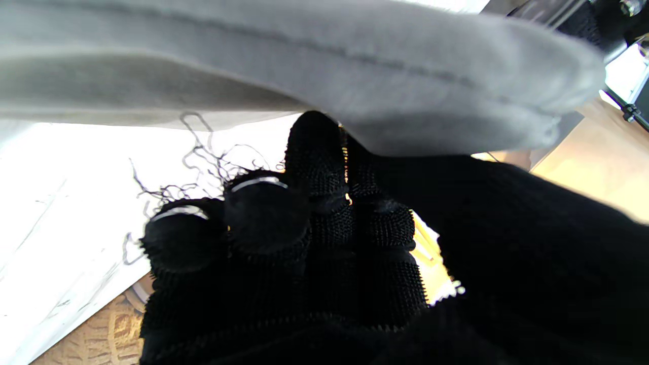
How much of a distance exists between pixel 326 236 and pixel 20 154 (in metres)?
0.194

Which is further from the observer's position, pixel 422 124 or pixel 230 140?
pixel 230 140

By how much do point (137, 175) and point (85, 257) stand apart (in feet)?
0.456

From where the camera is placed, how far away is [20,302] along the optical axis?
0.919ft

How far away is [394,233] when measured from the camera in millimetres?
103

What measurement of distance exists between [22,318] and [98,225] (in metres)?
0.168

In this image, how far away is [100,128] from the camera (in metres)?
0.186

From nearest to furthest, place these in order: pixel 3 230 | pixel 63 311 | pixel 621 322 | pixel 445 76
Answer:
pixel 621 322, pixel 445 76, pixel 3 230, pixel 63 311

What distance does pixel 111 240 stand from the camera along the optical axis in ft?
1.035

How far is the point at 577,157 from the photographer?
0.719 metres

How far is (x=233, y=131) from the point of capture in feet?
1.039

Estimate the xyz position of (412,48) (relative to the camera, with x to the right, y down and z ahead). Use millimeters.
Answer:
(22, -34, 69)

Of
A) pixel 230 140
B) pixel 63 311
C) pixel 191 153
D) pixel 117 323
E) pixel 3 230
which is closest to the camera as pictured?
pixel 3 230

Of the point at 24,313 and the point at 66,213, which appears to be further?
the point at 24,313

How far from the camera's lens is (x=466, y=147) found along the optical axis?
0.081 metres

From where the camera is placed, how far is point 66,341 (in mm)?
456

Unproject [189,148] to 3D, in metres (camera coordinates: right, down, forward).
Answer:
(-0.136, -0.034, 0.282)

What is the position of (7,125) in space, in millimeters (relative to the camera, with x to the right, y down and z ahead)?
(-166, -30, 142)

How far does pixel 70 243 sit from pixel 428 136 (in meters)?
0.336

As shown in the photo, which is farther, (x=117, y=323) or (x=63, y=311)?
(x=117, y=323)

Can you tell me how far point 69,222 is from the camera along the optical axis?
23.8 cm

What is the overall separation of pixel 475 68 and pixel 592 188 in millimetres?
888

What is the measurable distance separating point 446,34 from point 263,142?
1.171 feet
